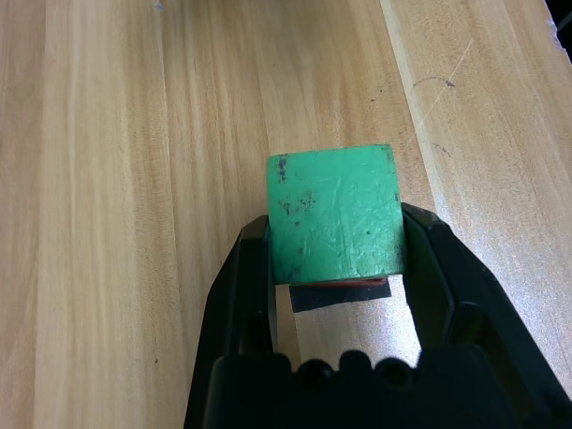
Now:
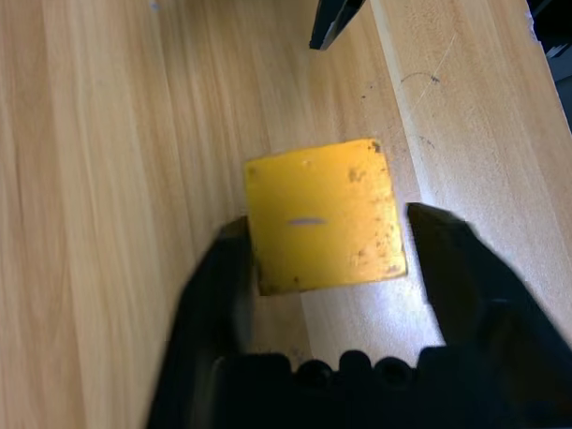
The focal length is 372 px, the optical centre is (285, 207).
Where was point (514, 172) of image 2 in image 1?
[541, 185]
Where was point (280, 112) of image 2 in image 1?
[281, 114]
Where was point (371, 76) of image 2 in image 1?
[381, 79]
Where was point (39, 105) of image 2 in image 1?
[29, 100]
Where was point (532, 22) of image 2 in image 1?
[555, 29]
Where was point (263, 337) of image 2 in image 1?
hidden
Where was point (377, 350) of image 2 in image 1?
hidden
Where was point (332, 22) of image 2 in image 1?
moved
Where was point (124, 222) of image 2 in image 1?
[103, 225]
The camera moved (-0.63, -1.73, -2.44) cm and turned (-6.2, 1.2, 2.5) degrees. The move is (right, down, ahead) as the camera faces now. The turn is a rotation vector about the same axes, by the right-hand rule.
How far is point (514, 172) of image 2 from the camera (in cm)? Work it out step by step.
Same point in image 1: (541, 185)
Lens distortion: small
Without the rotation = (541, 185) rotated by (6.2, -1.2, -2.5) degrees = (531, 134)
Parallax in y = 134 - 172 = -38 px
Pixels from centre = 134 - 207 = -73 px
Depth = (focal length · move down - pixels from centre · move ahead) / parallax = (372 · (-1.73) - (-73) · (-2.44)) / (-38) = (-643.56 - 178.12) / (-38) = -821.68 / (-38) = 21.6 cm
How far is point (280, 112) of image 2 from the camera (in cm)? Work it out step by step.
Same point in image 1: (281, 114)
Lens distortion: small
Without the rotation = (281, 114) rotated by (6.2, -1.2, -2.5) degrees = (268, 70)
Parallax in y = 70 - 112 = -42 px
Pixels from centre = 70 - 207 = -137 px
Depth = (focal length · move down - pixels from centre · move ahead) / parallax = (372 · (-1.73) - (-137) · (-2.44)) / (-42) = (-643.56 - 334.28) / (-42) = -977.84 / (-42) = 23.3 cm
